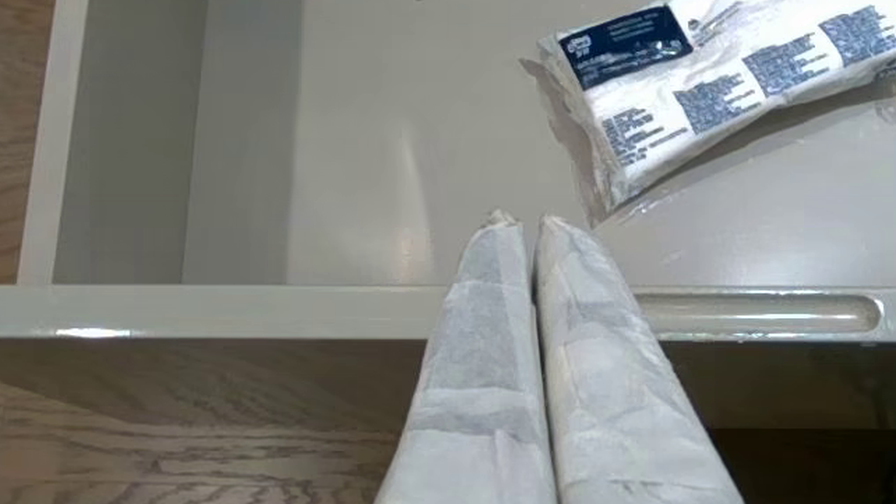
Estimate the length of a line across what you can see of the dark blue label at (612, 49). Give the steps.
Actual size ≈ 6.8 cm
Edges: (571, 64), (679, 26)
Apparent size = √((679 - 571)² + (64 - 26)²) = 114 px
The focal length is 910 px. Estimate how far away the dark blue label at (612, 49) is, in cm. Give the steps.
Depth = focal length × actual size / apparent size = 910 × 6.8 / 114 = 54.3 cm
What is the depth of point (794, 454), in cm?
87.1
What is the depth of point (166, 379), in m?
0.401
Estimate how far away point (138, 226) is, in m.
0.466
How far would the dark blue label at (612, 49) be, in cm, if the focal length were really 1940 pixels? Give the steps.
Depth = focal length × actual size / apparent size = 1940 × 6.8 / 114 = 115.7 cm
